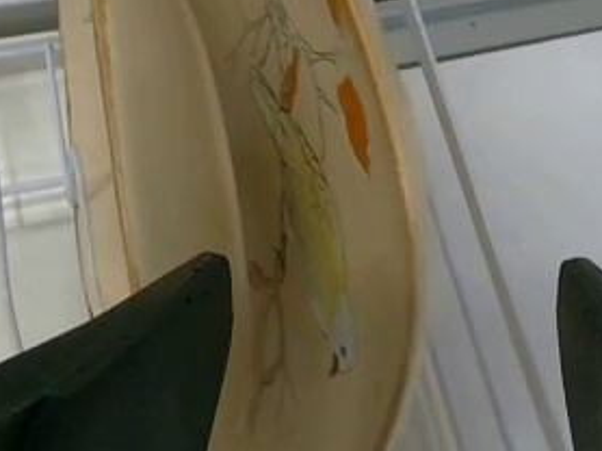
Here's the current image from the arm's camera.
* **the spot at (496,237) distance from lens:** 40.6 cm
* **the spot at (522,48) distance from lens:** 44.1 cm
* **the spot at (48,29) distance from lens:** 38.3 cm
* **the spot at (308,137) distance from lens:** 23.5 cm
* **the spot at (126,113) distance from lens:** 16.6 cm
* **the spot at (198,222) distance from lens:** 18.3 cm
